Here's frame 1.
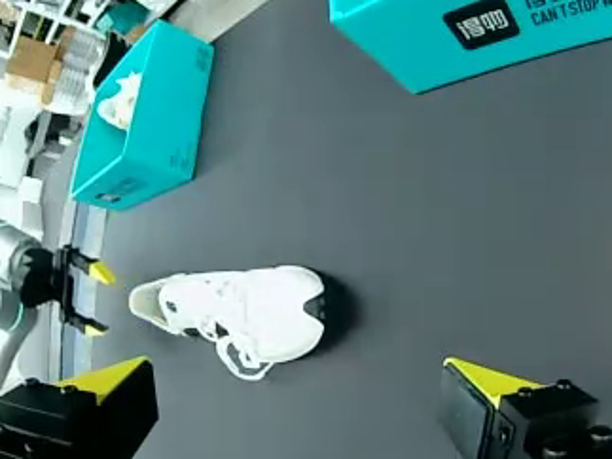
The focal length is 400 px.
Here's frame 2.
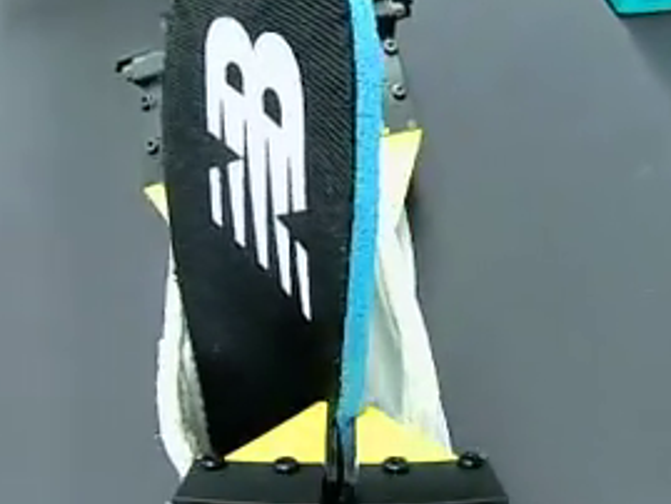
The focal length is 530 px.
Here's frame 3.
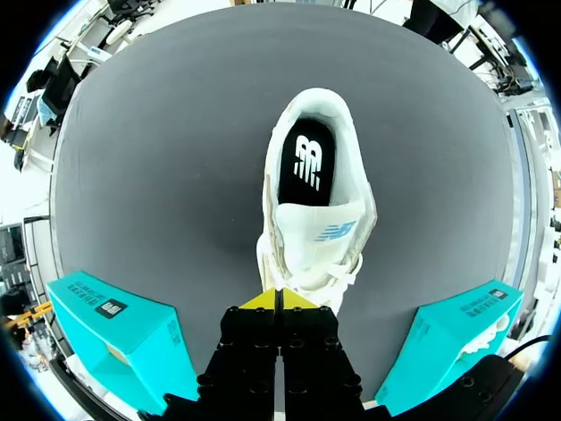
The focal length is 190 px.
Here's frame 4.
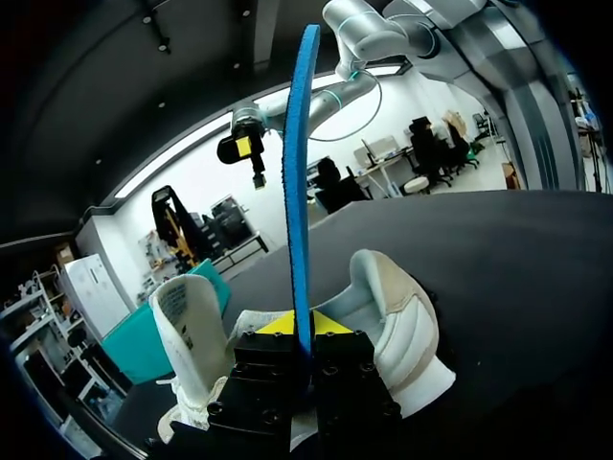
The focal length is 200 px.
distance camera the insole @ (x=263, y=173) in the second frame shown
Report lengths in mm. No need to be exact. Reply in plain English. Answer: Looking through the camera, the insole @ (x=263, y=173) in the second frame shown is about 114 mm away.
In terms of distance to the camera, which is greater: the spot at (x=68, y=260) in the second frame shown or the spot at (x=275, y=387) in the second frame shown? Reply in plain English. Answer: Of the spot at (x=68, y=260) in the second frame shown and the spot at (x=275, y=387) in the second frame shown, the one sitting further away is the spot at (x=68, y=260) in the second frame shown.
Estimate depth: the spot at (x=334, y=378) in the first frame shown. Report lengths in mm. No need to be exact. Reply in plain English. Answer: The photo places the spot at (x=334, y=378) in the first frame shown at a depth of 399 mm.
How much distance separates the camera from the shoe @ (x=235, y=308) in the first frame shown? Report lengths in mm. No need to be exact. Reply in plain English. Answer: Looking through the camera, the shoe @ (x=235, y=308) in the first frame shown is about 409 mm away.
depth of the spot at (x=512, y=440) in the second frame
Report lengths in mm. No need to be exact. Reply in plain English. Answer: As far as I can tell, the spot at (x=512, y=440) in the second frame is 206 mm from the camera.
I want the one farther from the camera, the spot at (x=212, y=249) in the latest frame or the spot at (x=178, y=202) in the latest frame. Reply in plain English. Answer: Between the spot at (x=212, y=249) in the latest frame and the spot at (x=178, y=202) in the latest frame, the one lying at greater depth is the spot at (x=212, y=249) in the latest frame.
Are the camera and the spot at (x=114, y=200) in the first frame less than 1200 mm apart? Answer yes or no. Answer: Yes
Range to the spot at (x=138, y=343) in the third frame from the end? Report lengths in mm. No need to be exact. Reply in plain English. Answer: The spot at (x=138, y=343) in the third frame from the end sits 241 mm from the camera.
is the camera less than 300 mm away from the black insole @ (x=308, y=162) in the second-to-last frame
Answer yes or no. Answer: Yes
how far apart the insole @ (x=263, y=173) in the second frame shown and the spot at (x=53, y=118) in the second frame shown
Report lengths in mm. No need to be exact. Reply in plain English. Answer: In the real scene, the insole @ (x=263, y=173) in the second frame shown and the spot at (x=53, y=118) in the second frame shown are separated by 256 mm, point to point.
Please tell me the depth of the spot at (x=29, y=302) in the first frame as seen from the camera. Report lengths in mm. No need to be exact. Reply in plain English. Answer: The spot at (x=29, y=302) in the first frame lies at roughly 504 mm from the camera.
